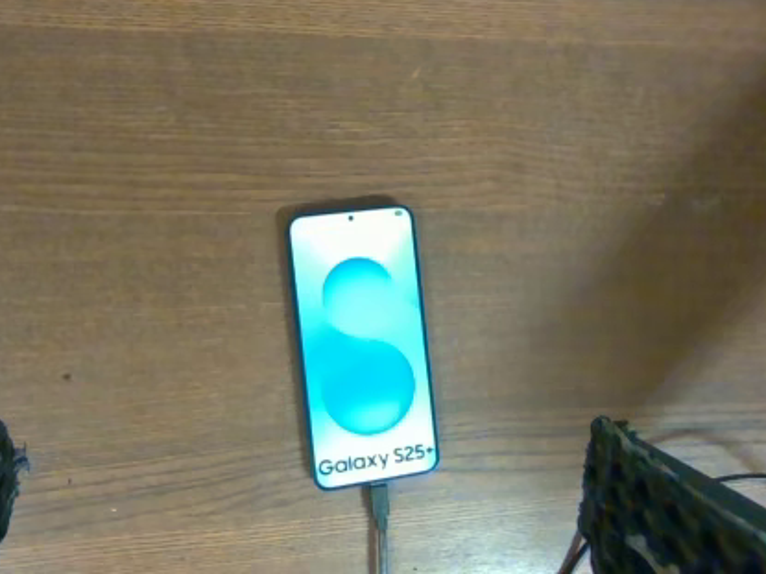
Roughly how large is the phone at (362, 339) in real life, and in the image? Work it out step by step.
Real span: about 15.7 cm
Endpoints: (348, 211), (378, 480)
Span in pixels = sqrt((378 - 348)^2 + (480 - 211)^2) = 271 px
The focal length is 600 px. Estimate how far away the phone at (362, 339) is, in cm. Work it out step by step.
Distance from the camera = focal length * real span / span in pixels = 600 * 15.7 / 271 = 34.8 cm
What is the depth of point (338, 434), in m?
0.343
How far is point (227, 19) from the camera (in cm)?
34.9
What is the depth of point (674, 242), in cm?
39.8
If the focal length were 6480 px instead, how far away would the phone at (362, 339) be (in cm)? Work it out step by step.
Distance from the camera = focal length * real span / span in pixels = 6480 * 15.7 / 271 = 375.4 cm
